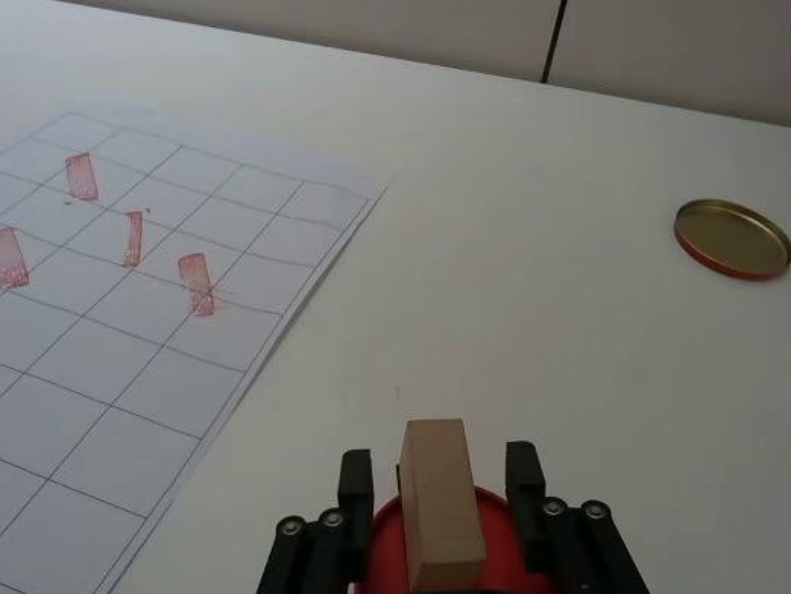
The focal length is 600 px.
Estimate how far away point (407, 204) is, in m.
0.352
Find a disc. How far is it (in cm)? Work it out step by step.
Location: (732, 237)
Edge pixels: (677, 212), (788, 268)
Span in pixels = √((788 - 677)² + (268 - 212)²) = 124 px
Actual span ≈ 7.2 cm
Depth = focal length · actual span / span in pixels = 600 · 7.2 / 124 = 34.8 cm
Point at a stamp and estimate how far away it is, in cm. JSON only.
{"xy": [444, 503], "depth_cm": 15.4}
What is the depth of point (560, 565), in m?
0.134
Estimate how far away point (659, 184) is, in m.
0.396
